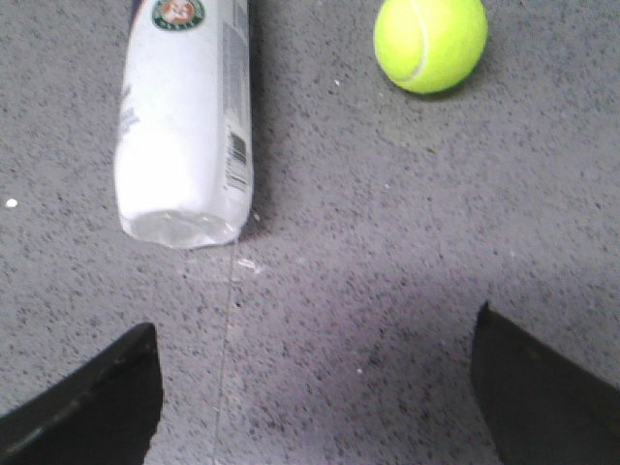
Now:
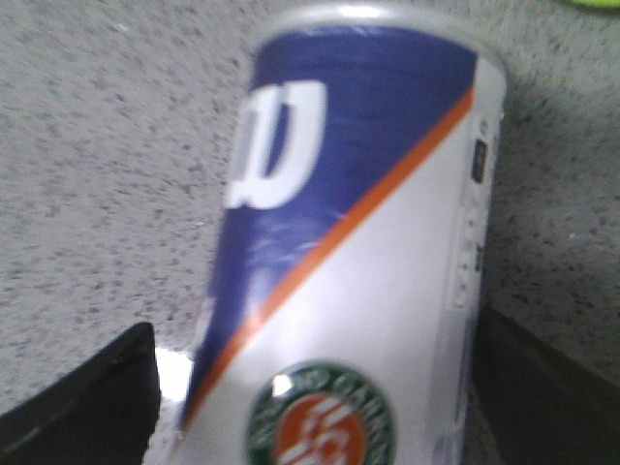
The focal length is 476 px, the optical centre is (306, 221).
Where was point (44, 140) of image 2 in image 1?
[36, 40]
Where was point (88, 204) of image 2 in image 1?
[64, 61]
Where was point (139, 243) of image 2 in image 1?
[95, 70]
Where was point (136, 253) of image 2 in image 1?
[93, 75]
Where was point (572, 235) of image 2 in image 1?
[305, 20]
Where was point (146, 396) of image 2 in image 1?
on the gripper
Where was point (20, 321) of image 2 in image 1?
[30, 119]
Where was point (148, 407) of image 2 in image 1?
on the gripper
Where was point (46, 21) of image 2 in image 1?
out of view
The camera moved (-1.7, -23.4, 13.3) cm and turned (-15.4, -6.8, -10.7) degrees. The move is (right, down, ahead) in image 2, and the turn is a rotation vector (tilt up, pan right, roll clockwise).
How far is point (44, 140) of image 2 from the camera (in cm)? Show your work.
Match in image 1: (36, 40)
Lens distortion: small
With the camera's turn undone = (36, 40) rotated by (15.4, 6.8, 10.7) degrees = (123, -161)
Shift in y = -161 - 140 = -301 px
Pixels from centre = -161 - 221 = -382 px
Depth = (focal length * move down - pixels from centre * move ahead) / shift = (476 * (-23.4) - (-382) * 13.3) / (-301) = (-11138.4 - (-5080.6)) / (-301) = -6057.8 / (-301) = 20.1 cm
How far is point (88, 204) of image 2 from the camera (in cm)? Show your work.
Match in image 1: (64, 61)
Lens distortion: small
With the camera's turn undone = (64, 61) rotated by (15.4, 6.8, 10.7) degrees = (150, -130)
Shift in y = -130 - 204 = -334 px
Pixels from centre = -130 - 221 = -351 px
Depth = (focal length * move down - pixels from centre * move ahead) / shift = (476 * (-23.4) - (-351) * 13.3) / (-334) = (-11138.4 - (-4668.3)) / (-334) = -6470.1 / (-334) = 19.4 cm
